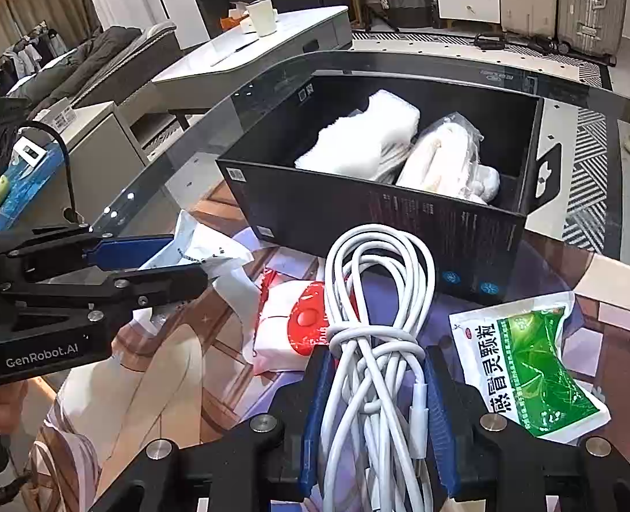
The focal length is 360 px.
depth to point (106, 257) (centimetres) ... 18.3
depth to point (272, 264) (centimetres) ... 23.9
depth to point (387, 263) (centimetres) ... 13.9
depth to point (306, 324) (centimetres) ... 17.8
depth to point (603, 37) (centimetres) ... 100.2
